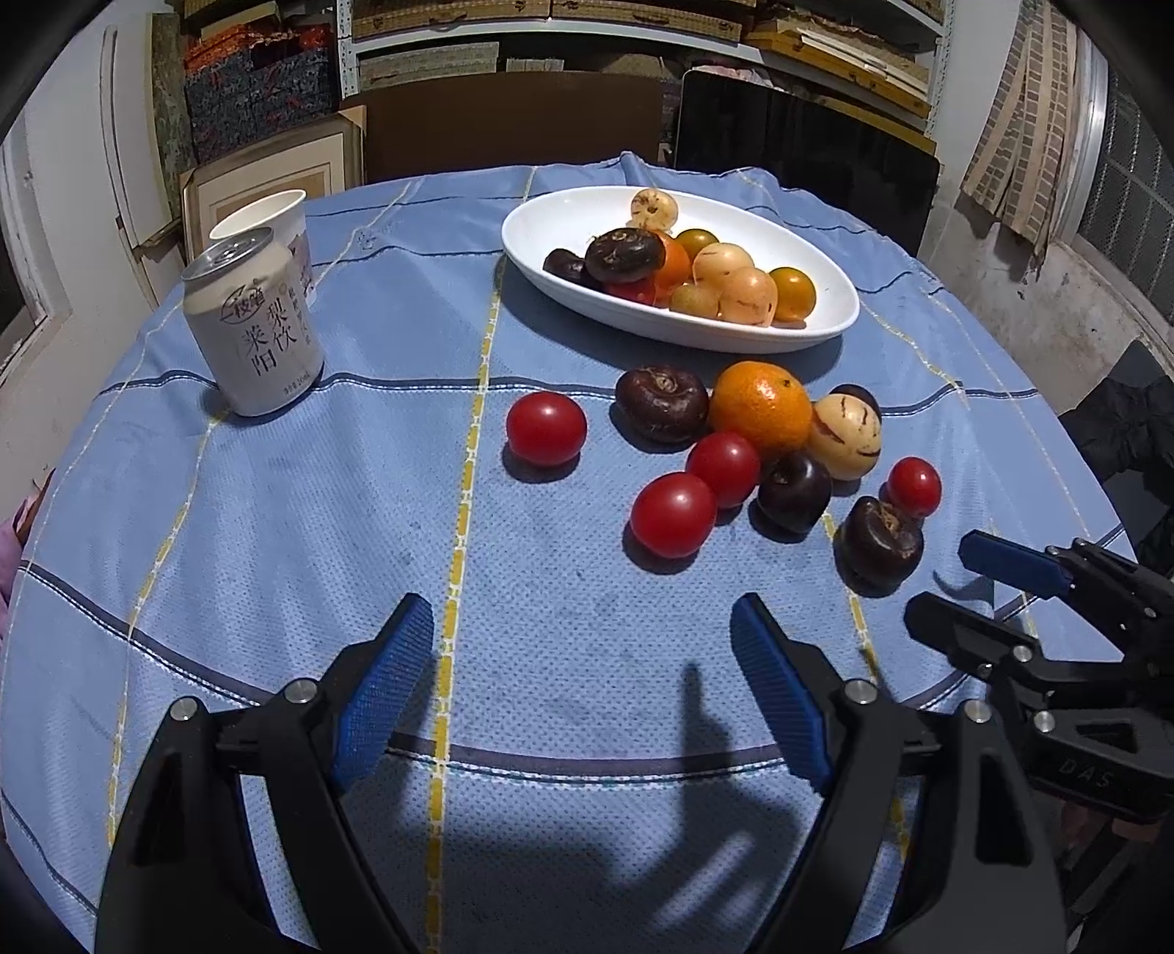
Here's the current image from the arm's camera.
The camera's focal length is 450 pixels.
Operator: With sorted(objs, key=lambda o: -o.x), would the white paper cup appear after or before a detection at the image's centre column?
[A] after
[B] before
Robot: A
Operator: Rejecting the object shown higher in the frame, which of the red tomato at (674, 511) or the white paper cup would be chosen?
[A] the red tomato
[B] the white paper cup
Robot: A
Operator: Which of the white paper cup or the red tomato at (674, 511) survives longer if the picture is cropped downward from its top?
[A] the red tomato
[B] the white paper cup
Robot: A
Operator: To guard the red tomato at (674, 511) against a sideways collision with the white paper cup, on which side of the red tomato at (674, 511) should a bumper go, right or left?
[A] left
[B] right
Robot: A
